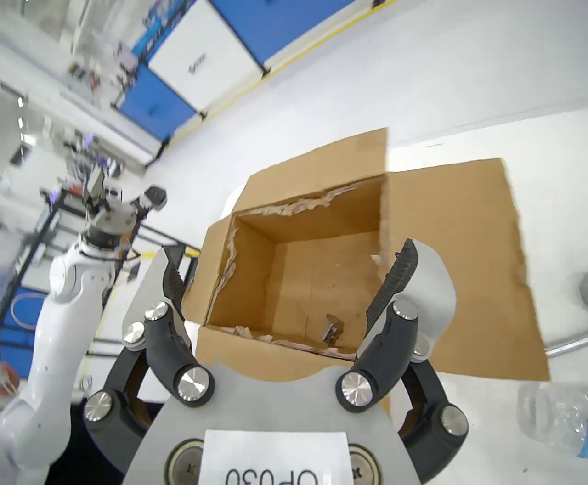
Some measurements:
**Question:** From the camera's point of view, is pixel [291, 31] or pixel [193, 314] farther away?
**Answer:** pixel [291, 31]

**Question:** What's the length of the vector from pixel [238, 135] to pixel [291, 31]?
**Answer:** 4 feet

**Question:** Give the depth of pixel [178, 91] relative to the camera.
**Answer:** 11 feet

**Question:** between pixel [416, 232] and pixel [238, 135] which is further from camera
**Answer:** pixel [238, 135]

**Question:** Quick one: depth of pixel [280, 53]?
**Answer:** 8 feet

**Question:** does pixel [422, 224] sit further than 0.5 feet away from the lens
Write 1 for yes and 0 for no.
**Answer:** 1

